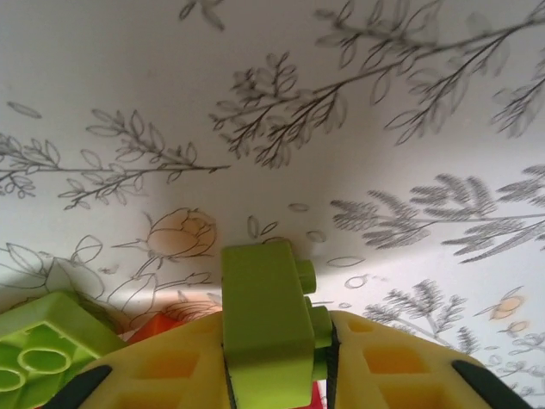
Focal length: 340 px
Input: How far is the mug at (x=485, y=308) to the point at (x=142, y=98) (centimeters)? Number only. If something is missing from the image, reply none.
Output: none
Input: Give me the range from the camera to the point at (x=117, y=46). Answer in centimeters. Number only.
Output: 6.2
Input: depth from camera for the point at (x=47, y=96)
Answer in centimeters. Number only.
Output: 6.5
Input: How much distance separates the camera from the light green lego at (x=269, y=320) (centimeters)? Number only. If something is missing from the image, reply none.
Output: 7.6
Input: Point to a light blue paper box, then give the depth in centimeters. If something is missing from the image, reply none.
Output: none
